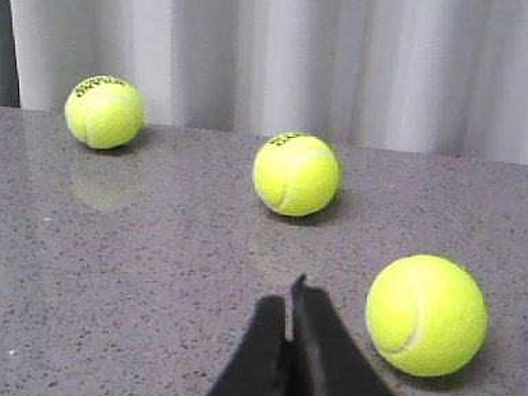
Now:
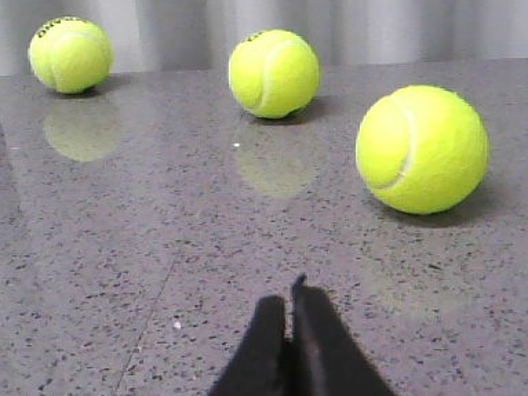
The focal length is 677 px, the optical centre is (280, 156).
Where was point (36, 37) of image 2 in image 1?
[74, 95]
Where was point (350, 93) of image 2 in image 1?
[365, 188]
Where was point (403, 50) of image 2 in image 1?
[418, 139]
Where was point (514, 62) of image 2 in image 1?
[522, 169]
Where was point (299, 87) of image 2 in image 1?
[319, 196]
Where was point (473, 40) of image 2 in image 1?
[486, 136]
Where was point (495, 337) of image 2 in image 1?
out of view
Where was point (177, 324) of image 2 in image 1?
out of view
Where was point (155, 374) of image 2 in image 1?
out of view
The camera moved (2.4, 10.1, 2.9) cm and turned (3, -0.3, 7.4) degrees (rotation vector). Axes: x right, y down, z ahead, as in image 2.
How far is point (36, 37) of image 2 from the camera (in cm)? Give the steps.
Match in image 1: (74, 95)
Lens distortion: small
Without the rotation = (74, 95) rotated by (-3, 0.3, -7.4) degrees = (74, 157)
Parallax in y = 157 - 37 = 120 px
Pixels from centre = 157 - 156 = 1 px
Depth = (focal length * move down - pixels from centre * move ahead) / parallax = (677 * 10.1 - 1 * 2.9) / 120 = (6837.7 - 2.9) / 120 = 6834.8 / 120 = 57.0 cm
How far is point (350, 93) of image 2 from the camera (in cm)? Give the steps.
Match in image 1: (365, 188)
Lens distortion: small
Without the rotation = (365, 188) rotated by (-3, 0.3, -7.4) degrees = (375, 212)
Parallax in y = 212 - 93 = 119 px
Pixels from centre = 212 - 156 = 56 px
Depth = (focal length * move down - pixels from centre * move ahead) / parallax = (677 * 10.1 - 56 * 2.9) / 119 = (6837.7 - 162.4) / 119 = 6675.3 / 119 = 56.1 cm
